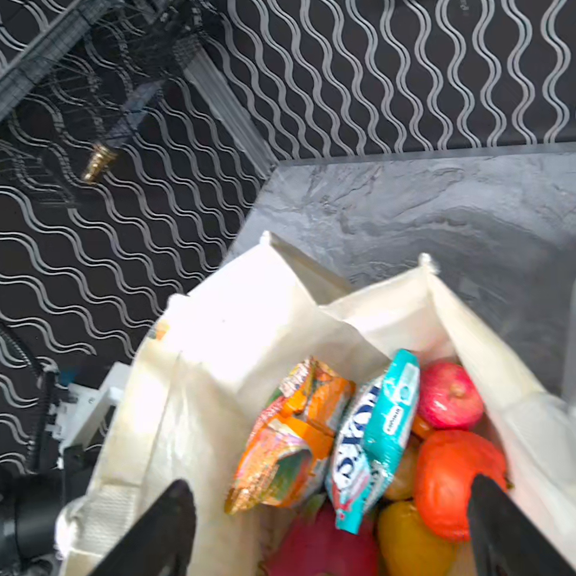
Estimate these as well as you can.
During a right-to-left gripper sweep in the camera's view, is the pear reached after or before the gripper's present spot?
before
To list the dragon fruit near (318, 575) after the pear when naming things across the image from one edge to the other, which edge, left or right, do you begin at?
right
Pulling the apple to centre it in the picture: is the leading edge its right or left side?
left
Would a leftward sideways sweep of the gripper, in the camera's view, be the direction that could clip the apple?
no
